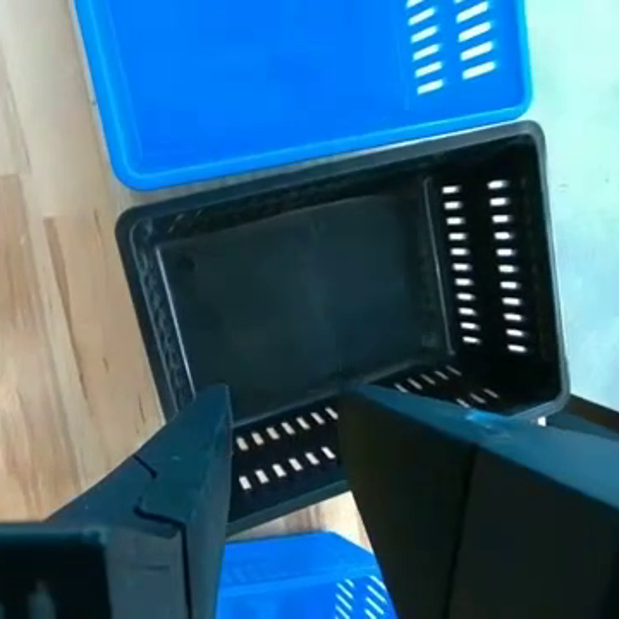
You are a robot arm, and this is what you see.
[INFO] planar fingertip move to the blue basket at (250, 85): left by 0 centimetres and up by 6 centimetres
[INFO] fingertips to the black basket at (334, 275) along approach axis: 17 centimetres
[INFO] the black basket at (334, 275) L/R of the jaws: right
